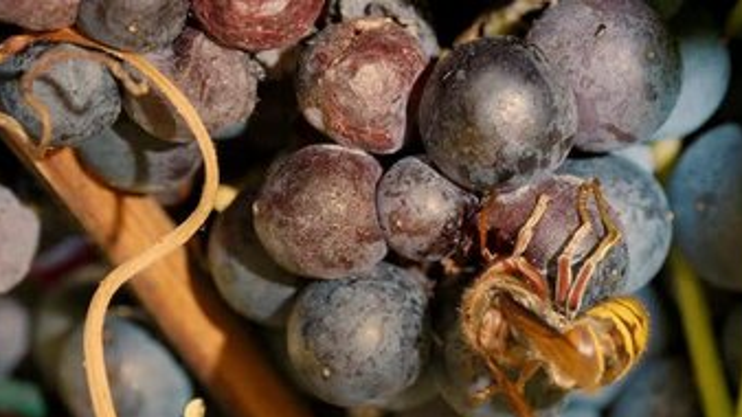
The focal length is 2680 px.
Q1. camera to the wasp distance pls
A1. 0.209 m

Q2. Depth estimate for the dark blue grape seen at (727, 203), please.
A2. 0.234 m

